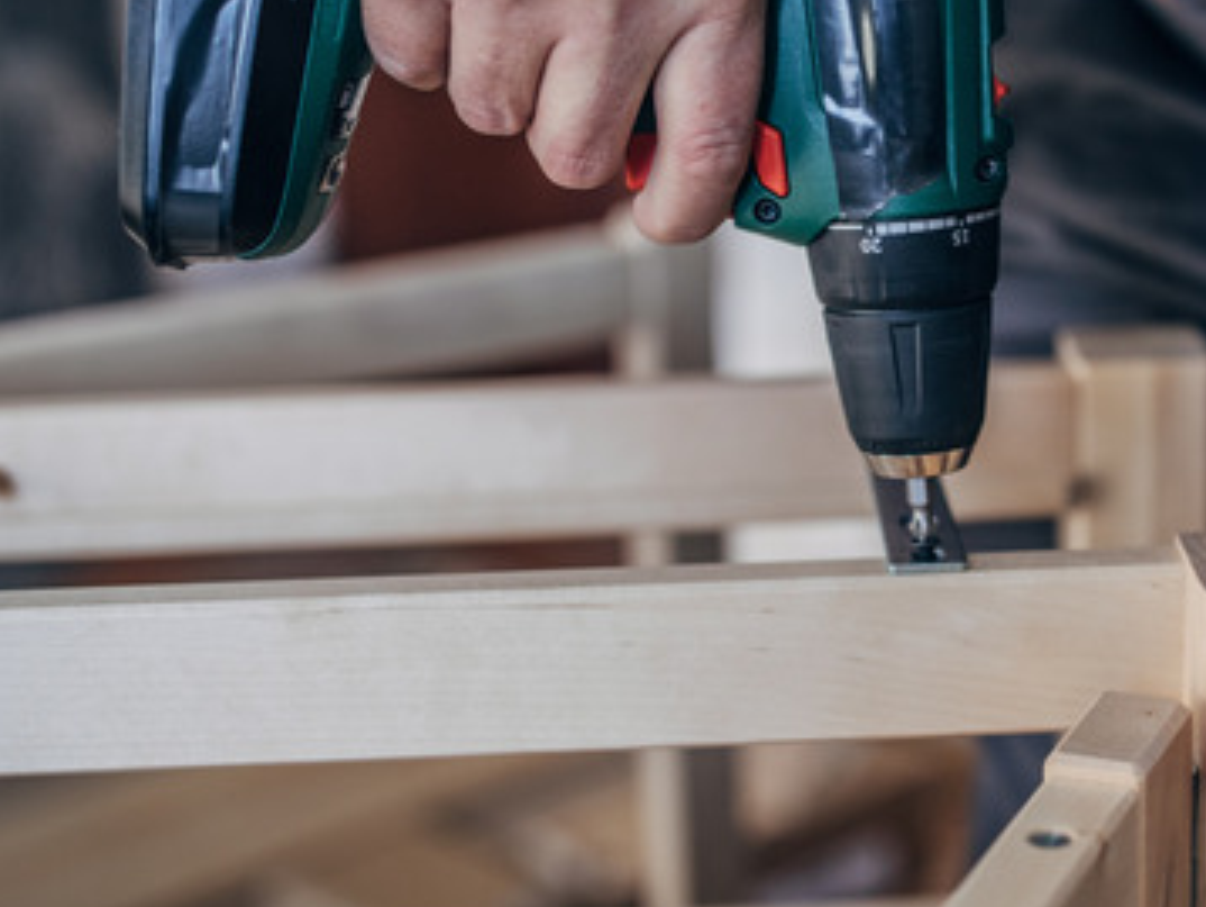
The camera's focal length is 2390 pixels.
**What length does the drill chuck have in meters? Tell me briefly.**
Around 0.059 meters long.

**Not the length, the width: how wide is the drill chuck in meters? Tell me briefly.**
Somewhere near 0.037 meters.

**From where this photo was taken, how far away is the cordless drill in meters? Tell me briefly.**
Approximately 0.545 meters.

